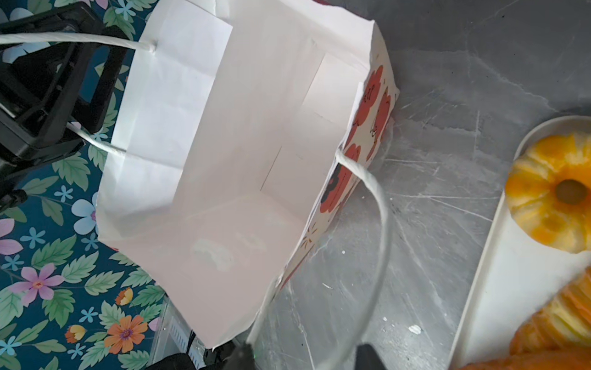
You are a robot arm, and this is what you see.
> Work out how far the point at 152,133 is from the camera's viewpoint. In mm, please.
Maybe 245 mm.
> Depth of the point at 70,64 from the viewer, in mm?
I'd estimate 186 mm.
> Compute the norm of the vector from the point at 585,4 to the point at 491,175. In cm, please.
Close to 15.9 cm.
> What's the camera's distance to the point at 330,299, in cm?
41.8 cm from the camera.
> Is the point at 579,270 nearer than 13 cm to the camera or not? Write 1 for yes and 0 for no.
0
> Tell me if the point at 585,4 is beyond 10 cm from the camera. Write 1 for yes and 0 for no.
1
